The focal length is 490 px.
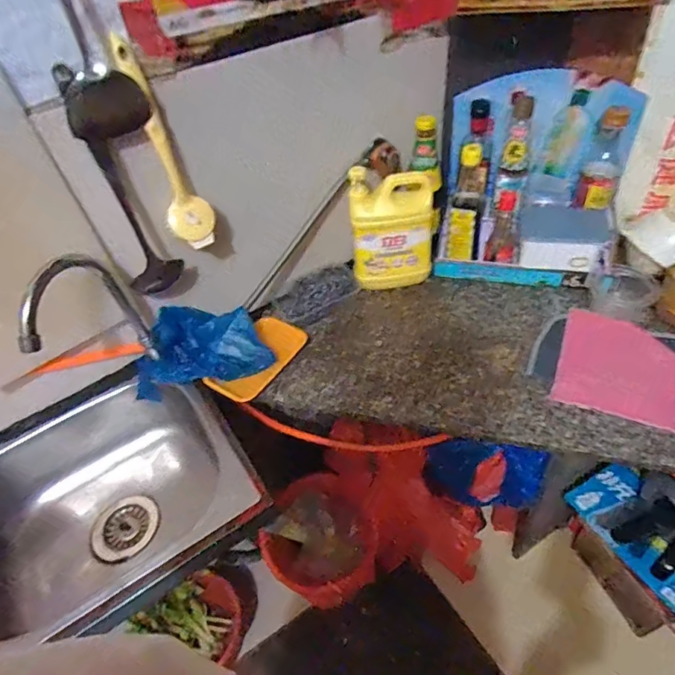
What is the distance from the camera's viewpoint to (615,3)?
65.0cm

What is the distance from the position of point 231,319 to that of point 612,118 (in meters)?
0.717

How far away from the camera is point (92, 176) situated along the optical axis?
623 mm

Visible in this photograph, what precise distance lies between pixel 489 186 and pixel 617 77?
251 mm

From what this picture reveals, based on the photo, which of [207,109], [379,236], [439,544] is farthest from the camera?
[439,544]

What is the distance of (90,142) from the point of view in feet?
1.921

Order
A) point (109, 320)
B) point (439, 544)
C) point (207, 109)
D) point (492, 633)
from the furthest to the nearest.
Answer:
point (492, 633) → point (439, 544) → point (109, 320) → point (207, 109)

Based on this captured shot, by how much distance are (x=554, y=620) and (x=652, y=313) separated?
2.852 feet

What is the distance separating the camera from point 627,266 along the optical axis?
2.822 feet

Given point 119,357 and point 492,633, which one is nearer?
point 119,357

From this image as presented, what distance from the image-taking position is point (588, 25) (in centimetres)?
74.1

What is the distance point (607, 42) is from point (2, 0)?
810mm

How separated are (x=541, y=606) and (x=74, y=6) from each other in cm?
149.7

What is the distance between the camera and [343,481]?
1153 mm

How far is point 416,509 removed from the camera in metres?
1.116

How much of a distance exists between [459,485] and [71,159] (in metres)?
0.957

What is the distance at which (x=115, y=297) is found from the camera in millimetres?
733

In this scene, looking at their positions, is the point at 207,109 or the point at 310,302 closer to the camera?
the point at 207,109

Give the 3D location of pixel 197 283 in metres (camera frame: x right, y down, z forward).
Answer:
(-0.237, -0.092, 0.823)

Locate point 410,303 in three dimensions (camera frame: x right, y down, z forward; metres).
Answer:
(0.139, -0.065, 0.929)

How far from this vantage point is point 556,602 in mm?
1238

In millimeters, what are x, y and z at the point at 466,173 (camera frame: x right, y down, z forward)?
(224, -284, 840)

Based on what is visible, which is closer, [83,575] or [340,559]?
[83,575]
